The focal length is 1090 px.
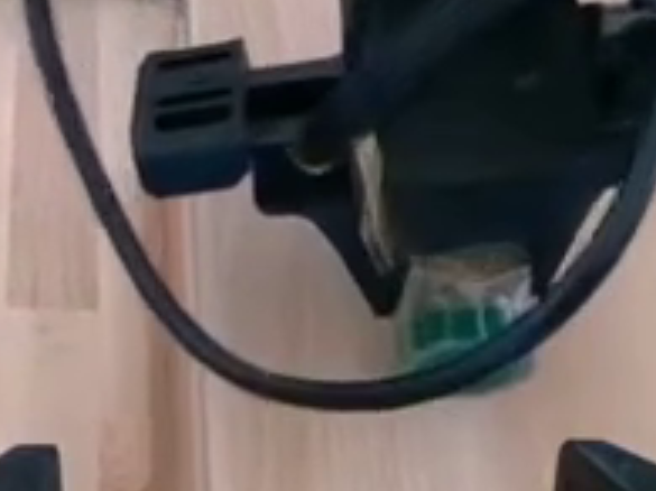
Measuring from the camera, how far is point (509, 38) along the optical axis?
0.264m

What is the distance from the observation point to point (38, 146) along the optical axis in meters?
0.554

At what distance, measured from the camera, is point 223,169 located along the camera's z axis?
302 millimetres

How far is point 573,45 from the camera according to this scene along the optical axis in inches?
10.37

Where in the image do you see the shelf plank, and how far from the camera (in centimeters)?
(267, 459), 34.7 centimeters

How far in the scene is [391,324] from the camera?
1.242 feet

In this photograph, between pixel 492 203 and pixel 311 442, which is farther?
pixel 311 442

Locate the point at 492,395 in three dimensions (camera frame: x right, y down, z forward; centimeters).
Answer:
(5.6, 5.2, 38.2)

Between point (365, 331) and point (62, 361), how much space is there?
0.181m

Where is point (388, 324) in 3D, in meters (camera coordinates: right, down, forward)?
(0.020, 0.028, 0.381)

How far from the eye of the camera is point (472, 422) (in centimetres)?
37.5

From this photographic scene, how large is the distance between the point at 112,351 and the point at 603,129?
30.8cm

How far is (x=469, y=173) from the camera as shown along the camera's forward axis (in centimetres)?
25.9

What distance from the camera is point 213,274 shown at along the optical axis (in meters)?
0.377

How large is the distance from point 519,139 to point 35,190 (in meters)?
0.342

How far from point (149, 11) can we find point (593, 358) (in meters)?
0.338
